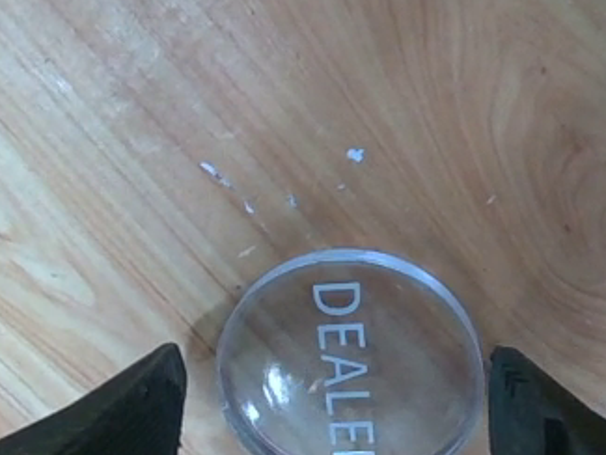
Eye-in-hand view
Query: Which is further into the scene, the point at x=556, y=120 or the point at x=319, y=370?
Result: point at x=319, y=370
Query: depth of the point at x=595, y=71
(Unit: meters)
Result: 0.129
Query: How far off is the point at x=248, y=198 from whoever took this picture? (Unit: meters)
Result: 0.145
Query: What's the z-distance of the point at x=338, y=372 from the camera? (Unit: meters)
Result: 0.153
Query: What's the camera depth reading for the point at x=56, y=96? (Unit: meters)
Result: 0.144
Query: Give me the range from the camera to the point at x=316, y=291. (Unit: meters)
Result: 0.148
